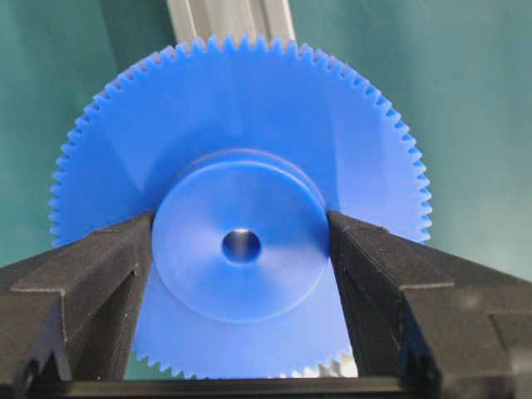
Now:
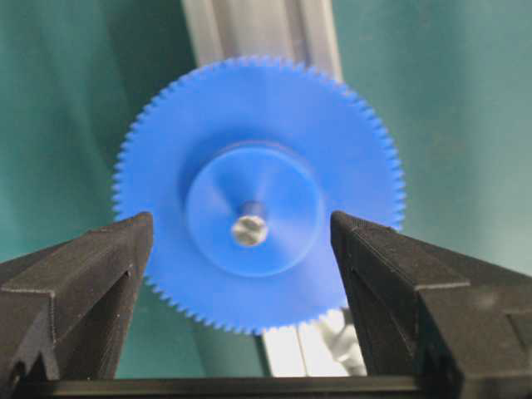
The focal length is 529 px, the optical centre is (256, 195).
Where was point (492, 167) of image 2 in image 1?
[439, 162]
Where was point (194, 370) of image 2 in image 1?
hidden
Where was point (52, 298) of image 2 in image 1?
on the gripper
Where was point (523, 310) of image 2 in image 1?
on the gripper
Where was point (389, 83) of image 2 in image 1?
hidden
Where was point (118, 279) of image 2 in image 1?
on the gripper
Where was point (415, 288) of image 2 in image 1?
on the gripper
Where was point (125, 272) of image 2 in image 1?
on the gripper
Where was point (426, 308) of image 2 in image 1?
on the gripper
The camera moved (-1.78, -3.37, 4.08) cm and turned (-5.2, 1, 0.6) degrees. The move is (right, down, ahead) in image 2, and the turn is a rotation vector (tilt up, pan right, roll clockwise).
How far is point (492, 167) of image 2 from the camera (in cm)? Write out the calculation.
Same point in image 1: (439, 162)
Lens distortion: small
With the camera's turn undone = (439, 162) rotated by (5.2, -1, -0.6) degrees = (430, 112)
Parallax in x = 430 - 492 = -62 px
Pixels from centre = 430 - 256 = 174 px
Depth = (focal length * move right - pixels from centre * move ahead) / parallax = (529 * (-1.78) - 174 * 4.08) / (-62) = (-941.62 - 709.92) / (-62) = -1651.54 / (-62) = 26.6 cm
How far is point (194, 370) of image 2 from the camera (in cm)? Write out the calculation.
Same point in image 1: hidden, so can't triangulate
Depth by eye ≈ 32.0 cm
